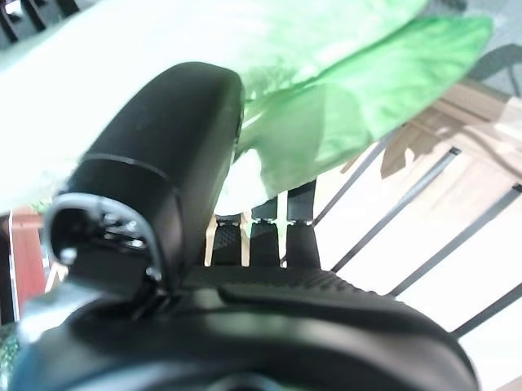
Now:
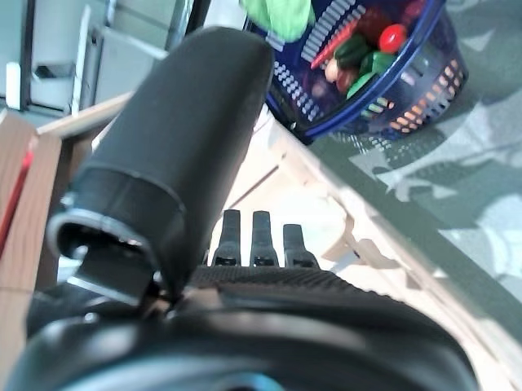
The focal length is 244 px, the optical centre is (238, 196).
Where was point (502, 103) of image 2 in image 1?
out of view
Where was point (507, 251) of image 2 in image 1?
out of view
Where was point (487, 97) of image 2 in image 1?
out of view
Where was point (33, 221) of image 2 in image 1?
hidden
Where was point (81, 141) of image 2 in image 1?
hidden
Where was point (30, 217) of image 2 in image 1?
hidden
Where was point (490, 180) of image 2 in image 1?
out of view
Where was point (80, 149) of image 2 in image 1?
hidden
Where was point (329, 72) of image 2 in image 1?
out of view
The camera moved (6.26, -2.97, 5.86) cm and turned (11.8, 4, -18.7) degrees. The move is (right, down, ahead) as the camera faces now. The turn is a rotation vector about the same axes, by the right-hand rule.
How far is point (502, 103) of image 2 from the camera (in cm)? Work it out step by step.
Match in image 1: out of view, so can't triangulate
Depth by eye ≈ 47.6 cm
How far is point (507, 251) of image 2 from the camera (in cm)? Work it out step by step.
Match in image 1: out of view, so can't triangulate
Depth by eye ≈ 45.1 cm
